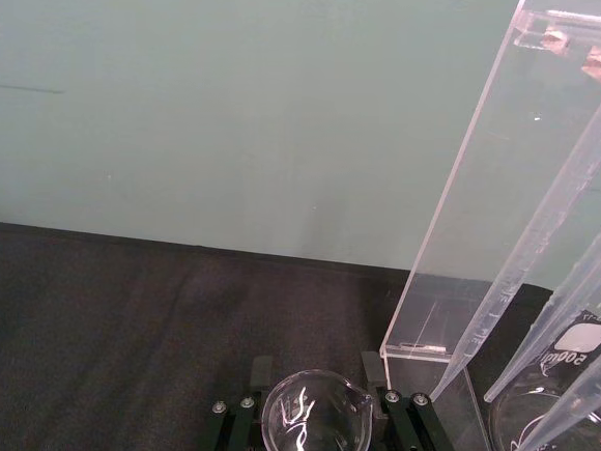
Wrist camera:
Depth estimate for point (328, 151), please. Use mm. 553
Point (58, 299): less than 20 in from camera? Yes
